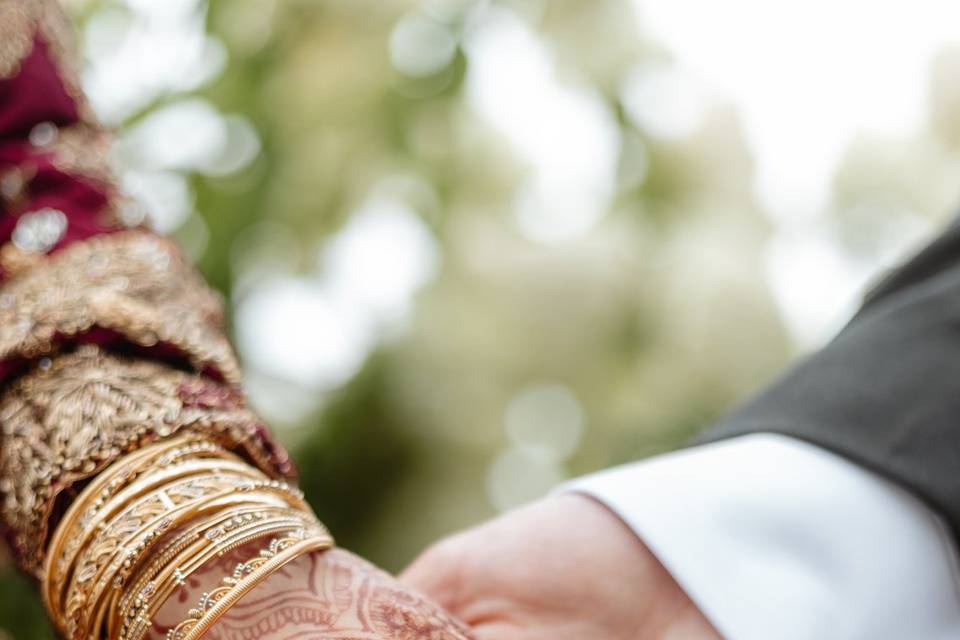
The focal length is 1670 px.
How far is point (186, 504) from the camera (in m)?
0.45
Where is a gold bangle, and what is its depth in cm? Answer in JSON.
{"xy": [138, 510], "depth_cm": 45.1}
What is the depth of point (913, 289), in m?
0.54
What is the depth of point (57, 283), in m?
0.50
